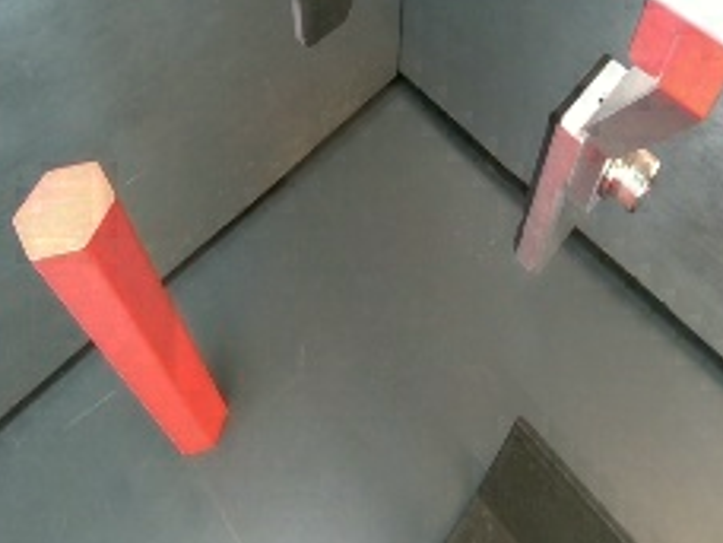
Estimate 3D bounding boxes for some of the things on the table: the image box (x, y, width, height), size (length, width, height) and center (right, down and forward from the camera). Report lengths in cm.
1. red hexagonal block: [13, 162, 215, 292]; [3.0, 3.0, 15.1]; [-9.6, 2.0, 23.5] cm

